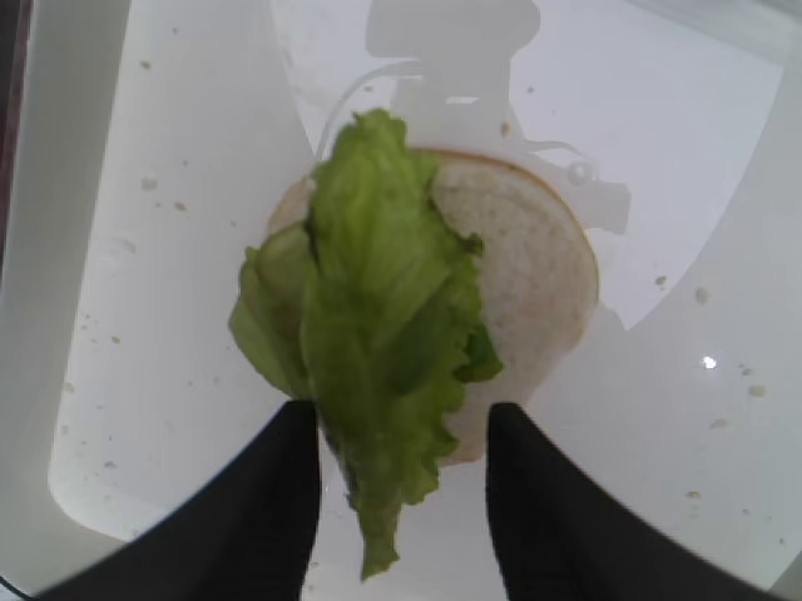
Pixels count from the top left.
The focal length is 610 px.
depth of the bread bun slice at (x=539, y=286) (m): 0.155
